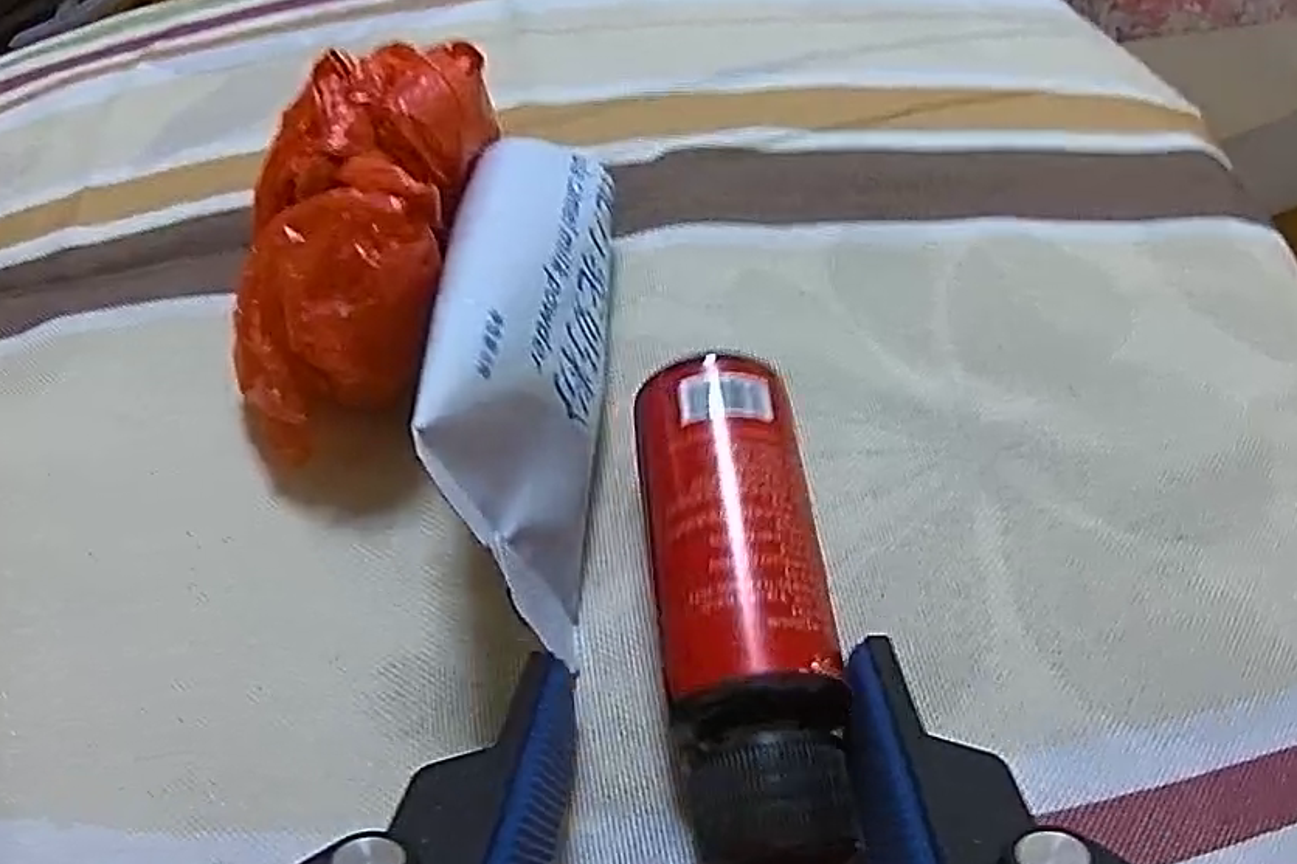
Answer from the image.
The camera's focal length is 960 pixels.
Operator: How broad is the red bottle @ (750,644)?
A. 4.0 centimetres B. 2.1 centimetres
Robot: B
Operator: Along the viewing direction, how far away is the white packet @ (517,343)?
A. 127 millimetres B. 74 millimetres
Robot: A
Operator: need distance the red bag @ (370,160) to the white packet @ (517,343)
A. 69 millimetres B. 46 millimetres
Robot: B
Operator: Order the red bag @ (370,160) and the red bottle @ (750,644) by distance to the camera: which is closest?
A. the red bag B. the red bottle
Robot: B
